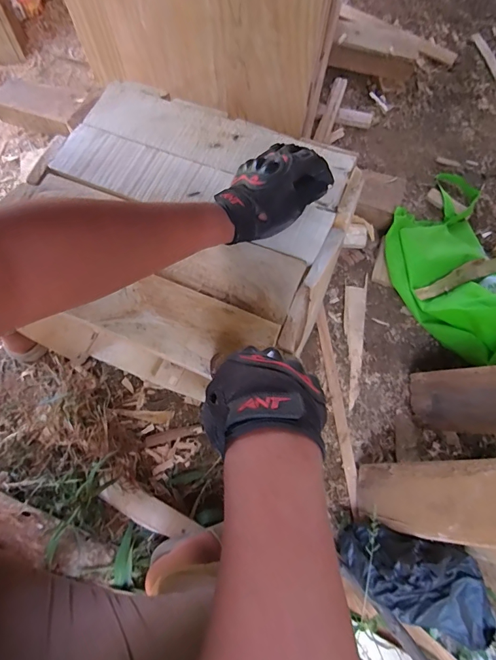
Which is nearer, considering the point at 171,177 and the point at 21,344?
the point at 171,177

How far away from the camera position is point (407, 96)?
1115 millimetres

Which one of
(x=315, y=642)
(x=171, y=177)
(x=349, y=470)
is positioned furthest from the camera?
(x=349, y=470)

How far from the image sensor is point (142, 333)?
453mm

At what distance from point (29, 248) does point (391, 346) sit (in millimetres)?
765

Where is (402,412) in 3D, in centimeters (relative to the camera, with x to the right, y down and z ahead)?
(33.0, 17.6, 82.1)

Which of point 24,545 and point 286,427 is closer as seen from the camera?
point 286,427

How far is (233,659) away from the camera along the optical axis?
0.595ft

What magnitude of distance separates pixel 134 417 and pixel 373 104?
106.4cm

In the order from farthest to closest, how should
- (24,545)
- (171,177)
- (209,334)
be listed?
1. (24,545)
2. (171,177)
3. (209,334)

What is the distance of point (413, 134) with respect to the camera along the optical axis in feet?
3.535

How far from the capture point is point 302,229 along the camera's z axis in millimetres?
506

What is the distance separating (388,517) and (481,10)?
1589 millimetres

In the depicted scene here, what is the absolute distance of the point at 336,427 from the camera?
80.8 centimetres

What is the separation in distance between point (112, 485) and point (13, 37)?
1.286m

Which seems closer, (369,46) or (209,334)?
(209,334)

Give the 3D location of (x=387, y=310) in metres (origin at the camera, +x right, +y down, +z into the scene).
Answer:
(0.329, -0.047, 0.903)

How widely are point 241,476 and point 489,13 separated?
1723mm

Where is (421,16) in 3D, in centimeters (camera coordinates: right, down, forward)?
(56.0, -101.6, 124.1)

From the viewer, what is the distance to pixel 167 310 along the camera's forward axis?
456 millimetres

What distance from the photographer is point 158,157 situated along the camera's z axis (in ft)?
1.799

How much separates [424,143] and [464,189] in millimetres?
176

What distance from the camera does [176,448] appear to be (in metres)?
0.766
